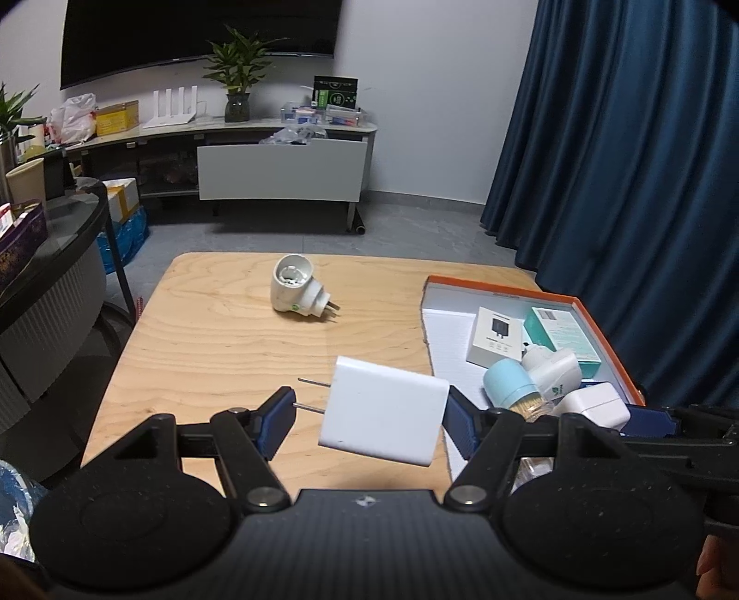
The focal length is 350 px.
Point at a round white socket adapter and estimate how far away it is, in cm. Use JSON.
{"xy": [296, 291], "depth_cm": 35.4}
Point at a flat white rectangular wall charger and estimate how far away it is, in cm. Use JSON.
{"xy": [385, 410], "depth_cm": 13.5}
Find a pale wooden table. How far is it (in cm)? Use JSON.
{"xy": [221, 342], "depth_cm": 34.0}
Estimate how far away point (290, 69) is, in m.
1.21
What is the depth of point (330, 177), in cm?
114.7
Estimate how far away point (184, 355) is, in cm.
31.5
